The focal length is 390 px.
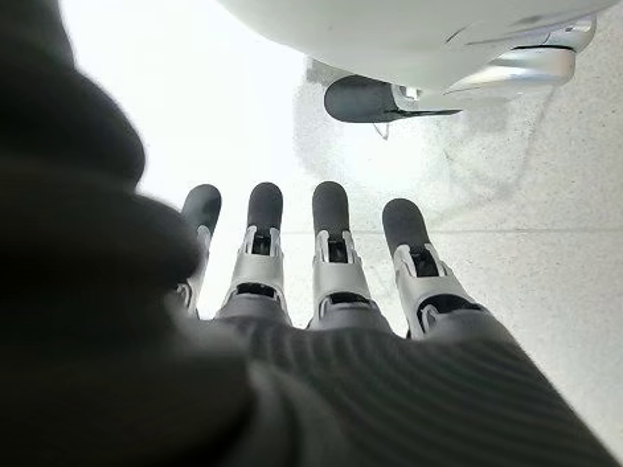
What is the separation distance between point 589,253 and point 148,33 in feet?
2.115

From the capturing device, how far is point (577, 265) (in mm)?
551

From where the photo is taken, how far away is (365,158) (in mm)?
530

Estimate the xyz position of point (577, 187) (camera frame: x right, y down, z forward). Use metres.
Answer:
(0.327, -0.060, 0.532)

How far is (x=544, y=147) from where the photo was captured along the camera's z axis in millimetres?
521

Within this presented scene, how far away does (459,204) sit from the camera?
1.770 feet

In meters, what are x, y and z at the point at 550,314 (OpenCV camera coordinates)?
(0.306, 0.102, 0.563)

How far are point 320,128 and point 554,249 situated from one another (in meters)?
0.337

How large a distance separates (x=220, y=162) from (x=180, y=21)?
198mm

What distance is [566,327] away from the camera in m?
0.566

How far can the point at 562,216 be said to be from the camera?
1.776ft

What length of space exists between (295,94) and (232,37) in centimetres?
11.6

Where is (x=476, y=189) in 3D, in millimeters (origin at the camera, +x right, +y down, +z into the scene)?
(210, -58, 537)

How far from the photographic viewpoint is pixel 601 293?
1.832ft

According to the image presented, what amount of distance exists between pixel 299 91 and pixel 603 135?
371 mm

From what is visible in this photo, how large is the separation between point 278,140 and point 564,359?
0.472 meters

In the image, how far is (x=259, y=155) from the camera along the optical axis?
0.531 m

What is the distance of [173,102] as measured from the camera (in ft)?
1.695
